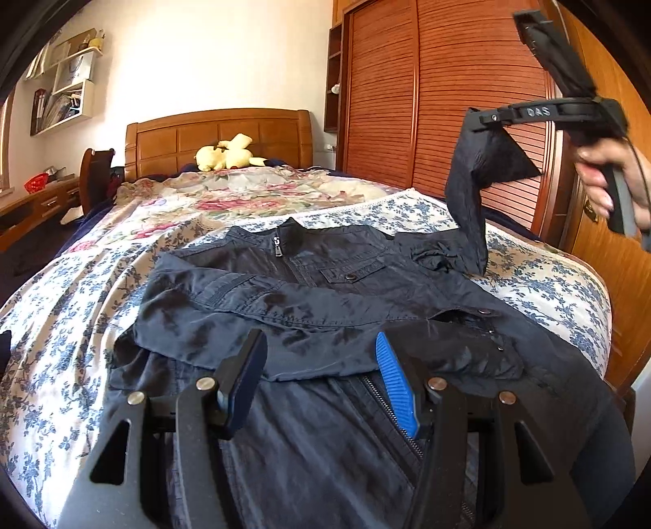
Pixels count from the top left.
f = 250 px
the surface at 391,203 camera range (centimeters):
80.5
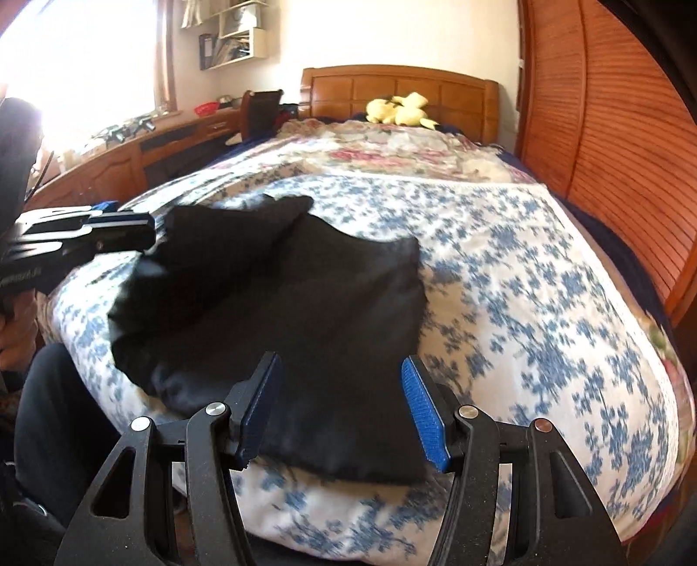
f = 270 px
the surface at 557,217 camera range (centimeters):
45.6
